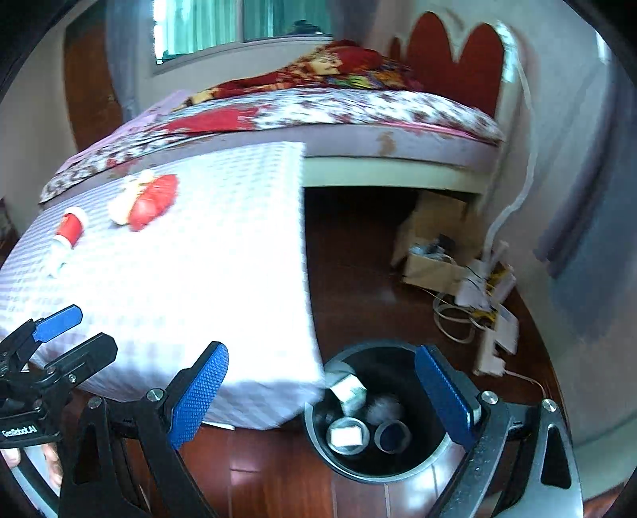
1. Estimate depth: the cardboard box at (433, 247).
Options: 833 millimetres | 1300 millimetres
833 millimetres
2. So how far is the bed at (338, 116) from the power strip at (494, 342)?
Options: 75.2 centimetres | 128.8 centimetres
75.2 centimetres
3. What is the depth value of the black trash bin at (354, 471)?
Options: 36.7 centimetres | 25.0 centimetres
25.0 centimetres
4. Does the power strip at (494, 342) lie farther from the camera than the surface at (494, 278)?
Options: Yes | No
No
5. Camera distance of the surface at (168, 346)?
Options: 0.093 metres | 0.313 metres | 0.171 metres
0.171 metres
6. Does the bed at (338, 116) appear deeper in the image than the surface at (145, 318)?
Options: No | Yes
Yes
